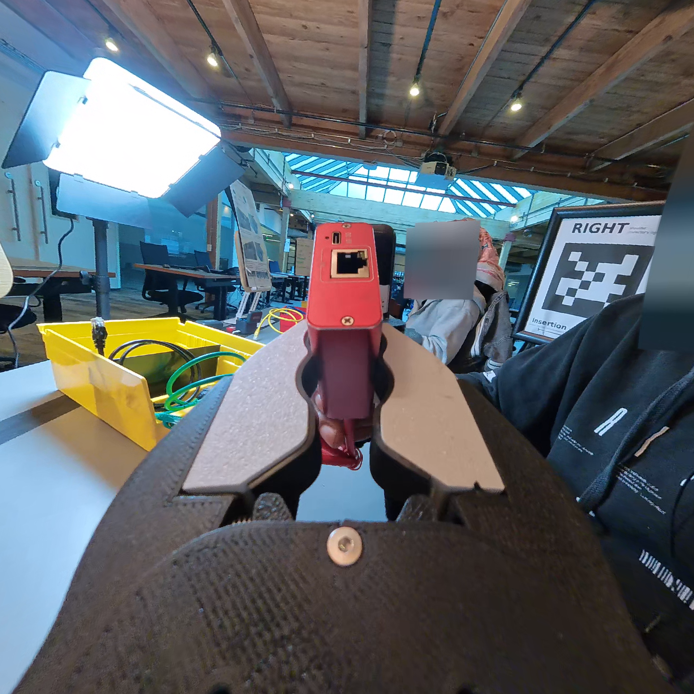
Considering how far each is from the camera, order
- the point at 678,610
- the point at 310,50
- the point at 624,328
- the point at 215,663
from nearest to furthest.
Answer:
the point at 215,663 < the point at 678,610 < the point at 624,328 < the point at 310,50

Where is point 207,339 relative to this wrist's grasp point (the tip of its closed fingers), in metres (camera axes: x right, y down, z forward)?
(-0.272, -0.005, 0.424)

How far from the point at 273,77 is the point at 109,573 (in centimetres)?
520.0

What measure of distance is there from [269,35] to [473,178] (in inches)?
132.23

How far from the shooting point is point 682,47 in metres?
2.61

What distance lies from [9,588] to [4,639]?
0.04m

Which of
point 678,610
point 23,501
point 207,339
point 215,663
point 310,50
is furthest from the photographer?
point 310,50

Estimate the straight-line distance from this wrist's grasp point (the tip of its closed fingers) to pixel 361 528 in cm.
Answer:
10.1

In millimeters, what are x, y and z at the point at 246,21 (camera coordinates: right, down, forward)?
(-1017, -3299, 2951)

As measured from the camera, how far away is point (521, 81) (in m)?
3.35

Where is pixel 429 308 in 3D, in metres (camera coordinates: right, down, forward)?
(0.315, -0.148, 1.111)

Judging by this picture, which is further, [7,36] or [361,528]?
[7,36]

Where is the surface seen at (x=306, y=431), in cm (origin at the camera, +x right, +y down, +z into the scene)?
(-1.1, 2.2, 7.5)

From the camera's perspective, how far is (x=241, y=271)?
3.691 ft

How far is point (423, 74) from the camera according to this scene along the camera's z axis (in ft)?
11.40

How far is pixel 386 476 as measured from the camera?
0.07 meters

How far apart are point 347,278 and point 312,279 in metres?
0.01

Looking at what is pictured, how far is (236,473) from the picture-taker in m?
0.07

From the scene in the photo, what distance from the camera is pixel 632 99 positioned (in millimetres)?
3286

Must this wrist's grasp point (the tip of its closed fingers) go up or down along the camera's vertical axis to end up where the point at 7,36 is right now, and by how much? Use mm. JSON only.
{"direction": "up", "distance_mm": 3614}

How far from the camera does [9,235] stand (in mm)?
3799

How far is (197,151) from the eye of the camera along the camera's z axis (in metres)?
0.61

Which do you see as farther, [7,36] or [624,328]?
[7,36]

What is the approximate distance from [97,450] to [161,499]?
0.39m

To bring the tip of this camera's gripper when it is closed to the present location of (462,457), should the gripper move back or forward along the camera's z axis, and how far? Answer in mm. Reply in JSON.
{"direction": "back", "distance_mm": 75}

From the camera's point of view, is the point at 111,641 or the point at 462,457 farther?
the point at 462,457

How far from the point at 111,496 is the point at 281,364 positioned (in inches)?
12.09
